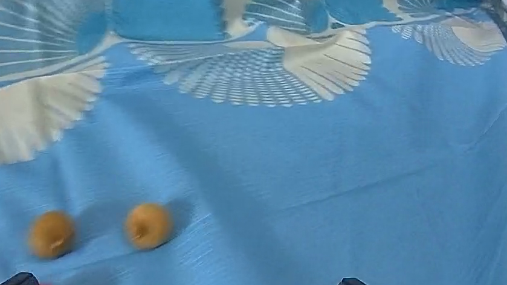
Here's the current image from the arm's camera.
Sliding the camera sideways to centre the small fruit @ 148,224, which way should it move, left or right? left
If the photo were rotated 360 degrees, which side would the small fruit @ 148,224 end up on, right or left? left
